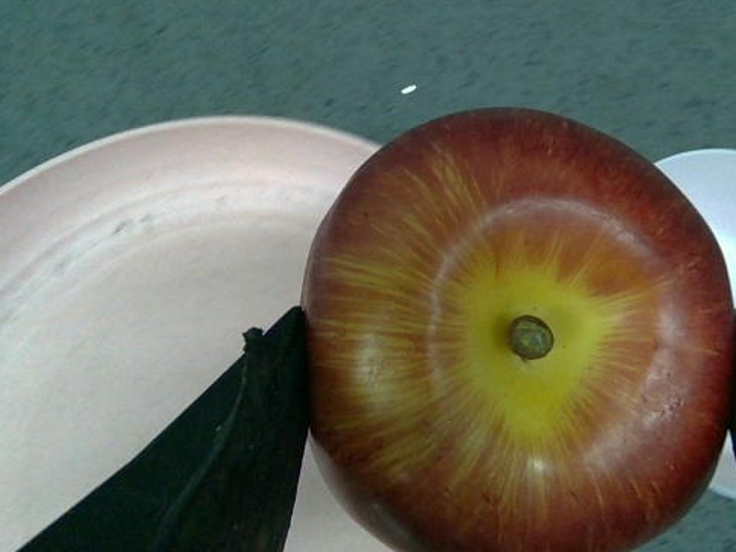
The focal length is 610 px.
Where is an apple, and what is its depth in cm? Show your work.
Pixel: (521, 339)
Opposite edges: (307, 343), (735, 343)
Apparent span = 735 - 307 = 428 px
Actual span ≈ 6.5 cm
Depth = focal length * actual span / apparent span = 610 * 6.5 / 428 = 9.3 cm
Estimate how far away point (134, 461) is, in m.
0.067
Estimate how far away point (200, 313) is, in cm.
21.5
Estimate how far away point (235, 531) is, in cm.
7.3
